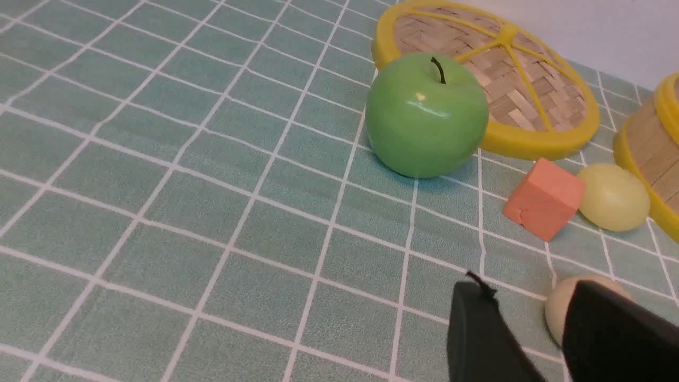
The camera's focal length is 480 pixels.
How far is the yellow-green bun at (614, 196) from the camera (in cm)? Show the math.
Physical size: about 4.9 cm
Opposite edges: (614, 164), (614, 231)
Apparent size = 231 - 164 = 67 px
Distance = focal length * physical size / apparent size = 480 * 4.9 / 67 = 35.1 cm
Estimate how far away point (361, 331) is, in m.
0.239
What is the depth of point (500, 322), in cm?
9.2
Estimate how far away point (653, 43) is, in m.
0.520
